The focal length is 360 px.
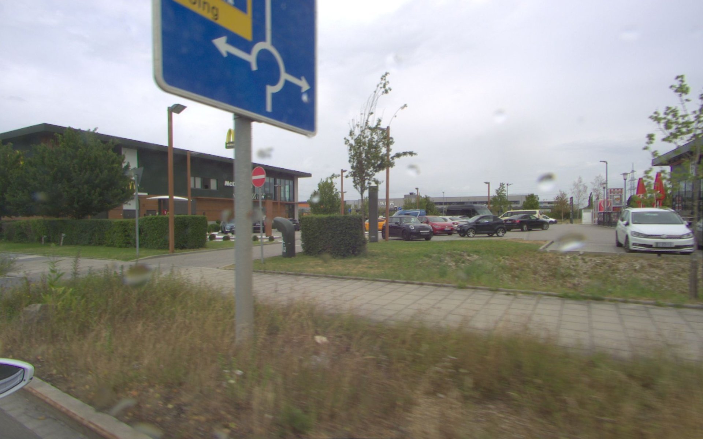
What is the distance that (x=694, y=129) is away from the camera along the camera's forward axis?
8.52 metres

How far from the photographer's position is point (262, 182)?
10680 millimetres

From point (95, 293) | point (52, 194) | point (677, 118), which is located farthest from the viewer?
point (52, 194)

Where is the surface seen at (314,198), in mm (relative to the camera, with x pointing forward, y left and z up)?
(34349, 3580, 2571)

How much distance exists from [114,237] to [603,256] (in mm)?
22267

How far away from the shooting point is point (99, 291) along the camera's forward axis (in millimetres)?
6249

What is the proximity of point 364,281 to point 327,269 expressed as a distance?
186cm

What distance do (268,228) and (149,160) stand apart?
2202 cm

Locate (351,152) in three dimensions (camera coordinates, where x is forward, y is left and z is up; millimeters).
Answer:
(12650, 24, 2509)

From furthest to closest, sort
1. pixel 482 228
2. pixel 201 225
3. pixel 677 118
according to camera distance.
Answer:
pixel 482 228 → pixel 201 225 → pixel 677 118

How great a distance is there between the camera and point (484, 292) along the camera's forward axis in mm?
6607

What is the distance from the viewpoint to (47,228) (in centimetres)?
2128

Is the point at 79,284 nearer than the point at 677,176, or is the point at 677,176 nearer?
the point at 79,284

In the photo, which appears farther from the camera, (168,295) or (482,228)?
(482,228)

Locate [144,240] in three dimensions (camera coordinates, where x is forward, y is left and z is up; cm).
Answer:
(1763, 1019, -69)

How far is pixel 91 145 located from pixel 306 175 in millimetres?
45092

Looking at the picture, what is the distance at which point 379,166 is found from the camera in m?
11.9

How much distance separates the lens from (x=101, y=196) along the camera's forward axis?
1995 cm

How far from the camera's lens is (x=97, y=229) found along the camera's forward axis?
63.7 feet

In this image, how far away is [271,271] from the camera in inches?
374

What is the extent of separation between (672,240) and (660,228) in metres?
0.60

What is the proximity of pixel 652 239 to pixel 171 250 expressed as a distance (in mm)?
18082

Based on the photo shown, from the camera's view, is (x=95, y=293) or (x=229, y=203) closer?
(x=95, y=293)
